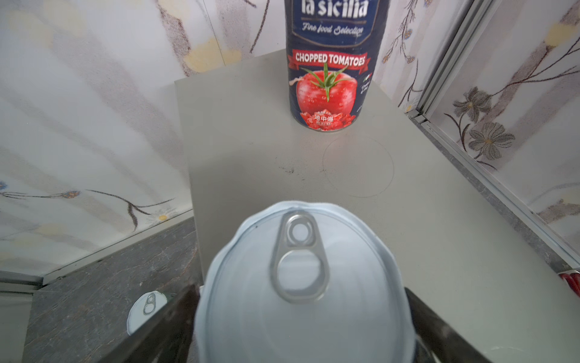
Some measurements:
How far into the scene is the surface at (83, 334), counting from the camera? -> About 41.7 cm.
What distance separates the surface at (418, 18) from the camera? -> About 46.6 cm.
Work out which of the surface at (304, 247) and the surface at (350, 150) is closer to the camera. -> The surface at (304, 247).
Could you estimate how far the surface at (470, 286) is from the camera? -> About 12.6 cm.
